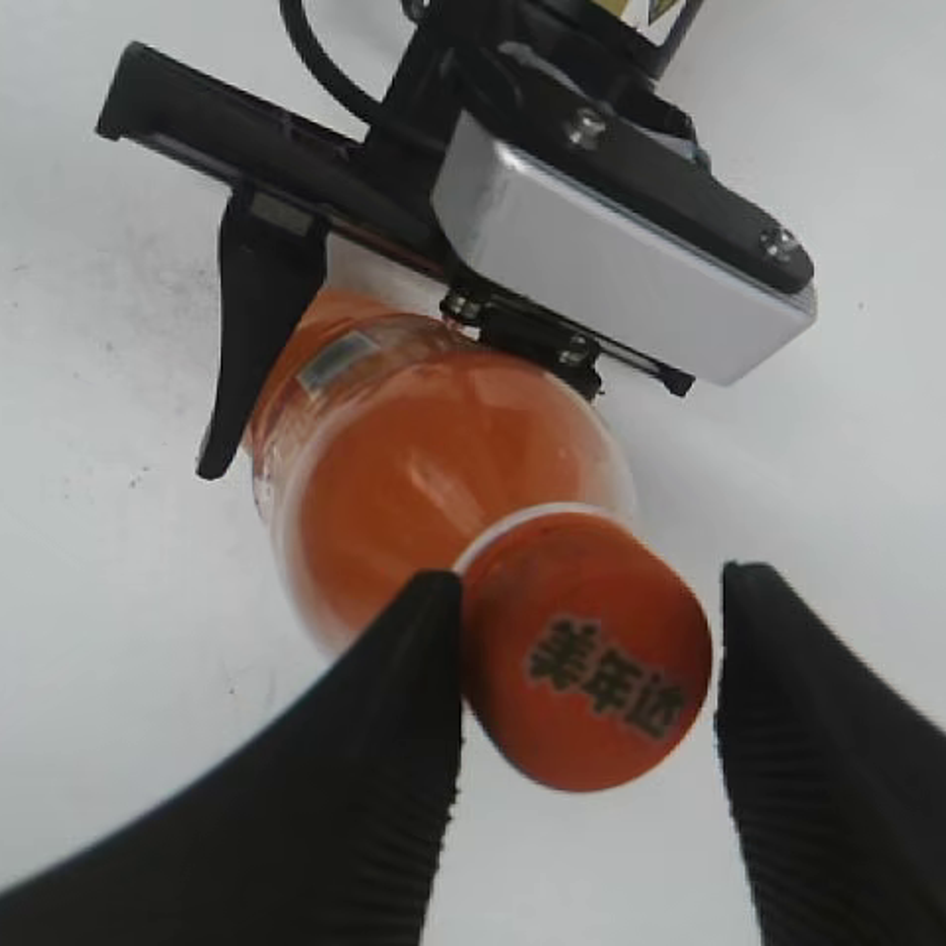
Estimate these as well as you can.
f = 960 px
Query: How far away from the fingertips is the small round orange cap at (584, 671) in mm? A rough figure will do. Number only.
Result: 16
